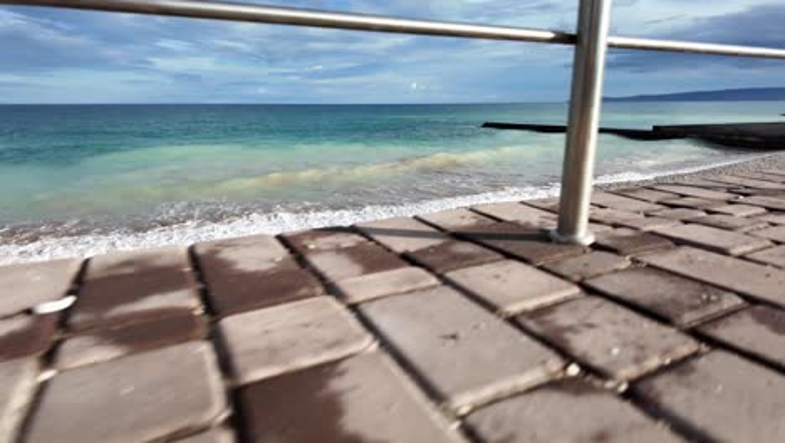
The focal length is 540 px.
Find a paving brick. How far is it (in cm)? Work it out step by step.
Position in the image: (460, 346)
Endpoints: (361, 306), (545, 380)
Size in the image = √((545 - 361)² + (380 - 306)²) = 198 px
True size ≈ 14.0 cm
Distance from the camera = focal length × true size / size in the image = 540 × 14.0 / 198 = 38.2 cm
